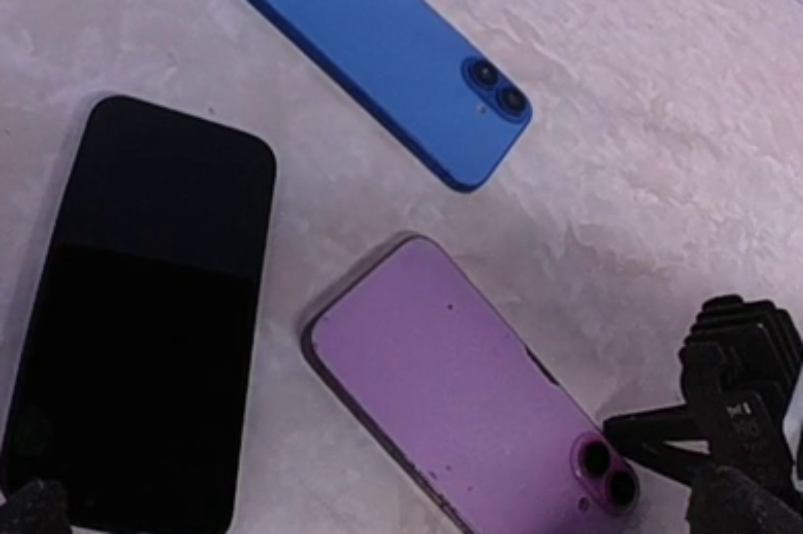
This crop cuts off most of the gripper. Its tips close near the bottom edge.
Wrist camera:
To line the gripper up with the phone near <354, 17>, it should move 0.008 m to the left and 0.005 m up.
Distance from the claw tips to the lavender case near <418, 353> is estimated at 0.164 m.
Along the camera's viewing axis, the phone near <354, 17> is 0.320 m out.
